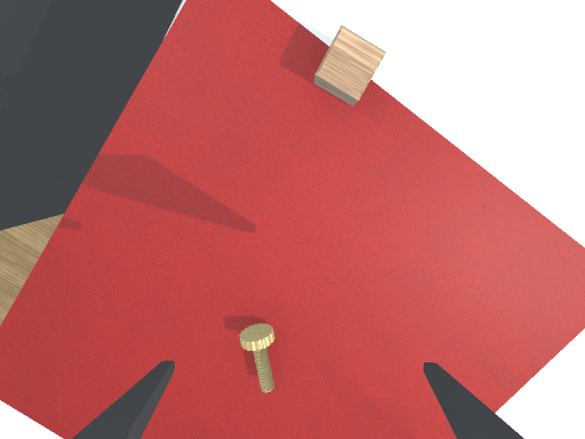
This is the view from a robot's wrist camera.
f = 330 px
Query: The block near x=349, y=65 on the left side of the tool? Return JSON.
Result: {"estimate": false}
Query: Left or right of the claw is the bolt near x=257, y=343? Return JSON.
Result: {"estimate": "left"}
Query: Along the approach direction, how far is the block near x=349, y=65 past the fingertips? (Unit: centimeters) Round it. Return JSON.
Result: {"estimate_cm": 7}
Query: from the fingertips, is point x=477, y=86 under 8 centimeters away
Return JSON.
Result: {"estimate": false}
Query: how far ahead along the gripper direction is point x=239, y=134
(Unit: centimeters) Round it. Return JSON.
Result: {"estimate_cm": 10}
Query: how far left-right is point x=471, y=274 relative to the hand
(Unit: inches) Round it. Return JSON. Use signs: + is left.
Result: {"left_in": -5}
